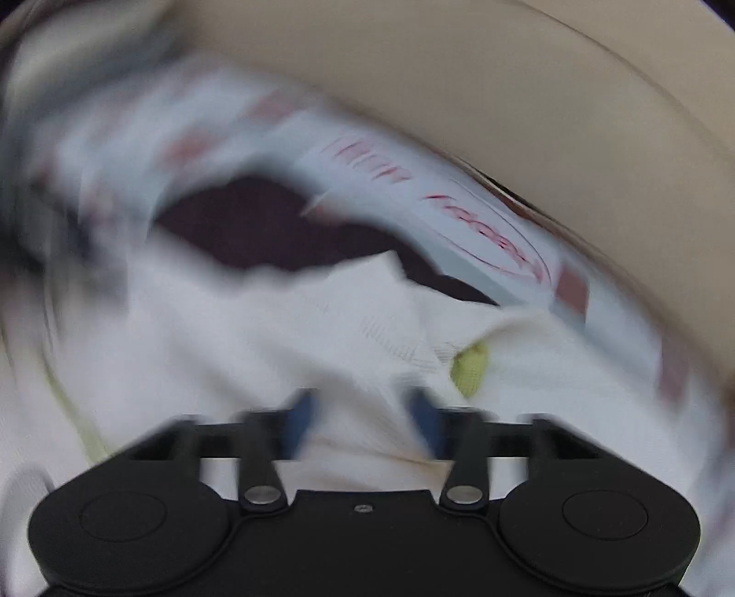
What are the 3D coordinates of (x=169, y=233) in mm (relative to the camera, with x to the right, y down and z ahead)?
(-150, -67, 236)

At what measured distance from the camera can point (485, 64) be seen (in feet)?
0.91

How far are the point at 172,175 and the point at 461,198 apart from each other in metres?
0.29

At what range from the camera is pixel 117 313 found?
189 mm

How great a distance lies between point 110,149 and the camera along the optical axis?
28.7cm

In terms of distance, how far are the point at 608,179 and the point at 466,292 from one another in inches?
10.25

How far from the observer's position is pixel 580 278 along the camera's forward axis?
0.31 meters

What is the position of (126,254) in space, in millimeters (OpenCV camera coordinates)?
(-180, -49, 217)

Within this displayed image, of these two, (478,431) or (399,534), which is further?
(478,431)

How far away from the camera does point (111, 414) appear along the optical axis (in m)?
0.16

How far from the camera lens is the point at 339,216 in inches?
10.94

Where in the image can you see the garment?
(275,340)

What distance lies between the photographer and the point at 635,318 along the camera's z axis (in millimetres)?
302

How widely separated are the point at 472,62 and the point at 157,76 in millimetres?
498

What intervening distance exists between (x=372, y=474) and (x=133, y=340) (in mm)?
165

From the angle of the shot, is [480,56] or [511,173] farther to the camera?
[511,173]

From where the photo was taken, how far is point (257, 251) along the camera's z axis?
0.24m

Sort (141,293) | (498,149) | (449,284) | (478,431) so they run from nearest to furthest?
(478,431) → (141,293) → (449,284) → (498,149)
